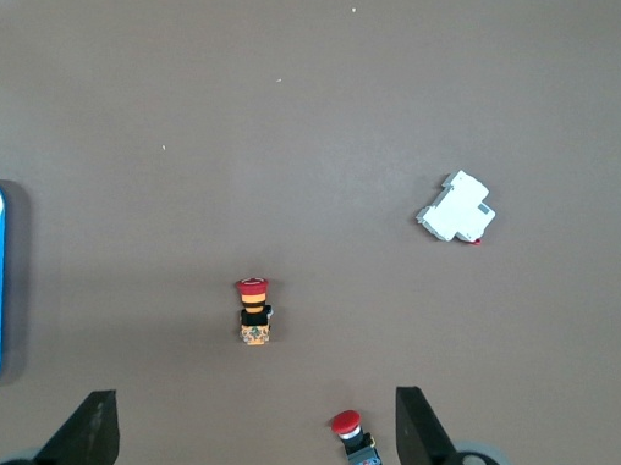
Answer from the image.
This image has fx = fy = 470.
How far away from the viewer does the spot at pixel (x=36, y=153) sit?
approximately 58.0 cm
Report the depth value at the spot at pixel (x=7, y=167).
approximately 58.0 cm
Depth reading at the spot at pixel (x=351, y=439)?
approximately 58.0 cm
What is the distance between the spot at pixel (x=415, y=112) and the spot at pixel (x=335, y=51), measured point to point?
approximately 12.5 cm
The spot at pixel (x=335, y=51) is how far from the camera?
approximately 58.9 cm
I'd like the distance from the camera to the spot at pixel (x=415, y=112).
approximately 59.5 cm
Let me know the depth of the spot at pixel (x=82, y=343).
approximately 59.2 cm
